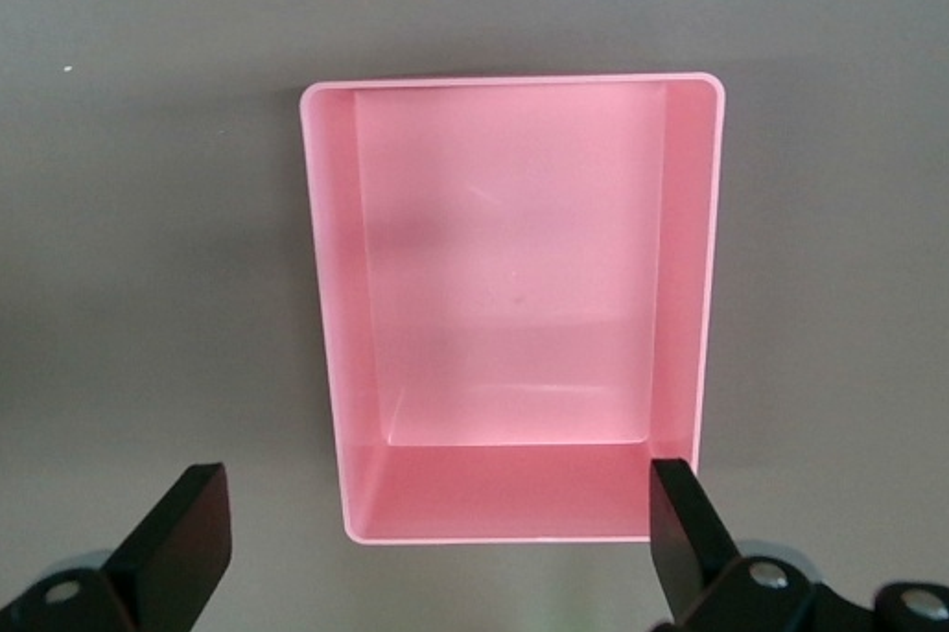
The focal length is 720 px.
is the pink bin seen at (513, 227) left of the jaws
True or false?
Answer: false
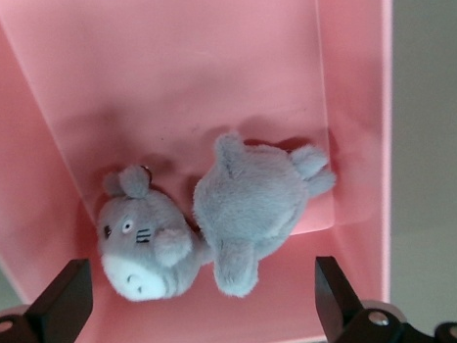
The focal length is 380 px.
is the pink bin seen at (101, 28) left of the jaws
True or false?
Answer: true
